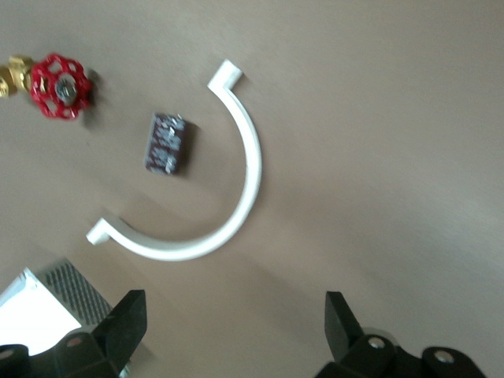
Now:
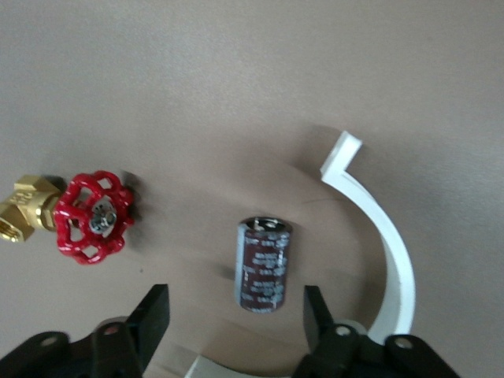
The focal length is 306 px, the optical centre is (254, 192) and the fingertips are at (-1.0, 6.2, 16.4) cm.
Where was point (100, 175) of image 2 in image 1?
[70, 60]
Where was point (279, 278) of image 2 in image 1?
[173, 151]
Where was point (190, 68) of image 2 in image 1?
[146, 5]
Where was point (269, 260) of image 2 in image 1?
[167, 134]
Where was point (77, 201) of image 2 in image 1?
[49, 67]
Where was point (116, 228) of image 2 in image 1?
[75, 103]
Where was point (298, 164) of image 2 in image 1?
[200, 79]
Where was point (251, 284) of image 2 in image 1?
[152, 149]
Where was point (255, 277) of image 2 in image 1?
[155, 144]
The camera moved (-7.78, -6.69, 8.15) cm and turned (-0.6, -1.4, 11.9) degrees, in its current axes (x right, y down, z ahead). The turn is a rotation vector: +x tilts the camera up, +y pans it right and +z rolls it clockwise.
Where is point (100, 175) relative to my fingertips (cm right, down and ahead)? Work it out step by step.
In image 1: (70, 60)
Lens distortion: small
With the camera's turn undone = (70, 60) rotated by (0.6, 1.4, -11.9) degrees = (56, 98)
Disparity in y = 98 − 175 = -77 px
Pixels from centre = 98 − 192 = -94 px
Depth = (focal length × move down − pixels from centre × move ahead) / disparity = (306 × (-6.69) − (-94) × 8.15) / (-77) = (-2047.14 − (-766.1)) / (-77) = -1281.04 / (-77) = 16.6 cm
Right of the camera = (x − centre x) × depth / focal length = (100 − 254) × 16.6 / 306 = -8.4 cm
Down from the camera = (y − centre y) × depth / focal length = (175 − 192) × 16.6 / 306 = -0.9 cm
From the fingertips = (right, down, depth) − fingertips = (-8.4, -0.9, 16.6) − (-1.0, 6.2, 16.4) = (-7.4, -7.1, 0.2) cm
If I closed now, would that point be between the fingertips? no
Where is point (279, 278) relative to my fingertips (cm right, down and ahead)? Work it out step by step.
In image 1: (173, 151)
Lens distortion: small
With the camera's turn undone = (173, 151) rotated by (0.6, 1.4, -11.9) degrees = (174, 165)
Disparity in y = 165 − 278 = -113 px
Pixels from centre = 165 − 192 = -27 px
Depth = (focal length × move down − pixels from centre × move ahead) / disparity = (306 × (-6.69) − (-27) × 8.15) / (-113) = (-2047.14 − (-220.05)) / (-113) = -1827.09 / (-113) = 16.2 cm
Right of the camera = (x − centre x) × depth / focal length = (279 − 254) × 16.2 / 306 = 1.3 cm
Down from the camera = (y − centre y) × depth / focal length = (278 − 192) × 16.2 / 306 = 4.6 cm
From the fingertips = (right, down, depth) − fingertips = (1.3, 4.6, 16.2) − (-1.0, 6.2, 16.4) = (2.3, -1.6, -0.2) cm
If I closed now, would that point be between the fingertips? maybe
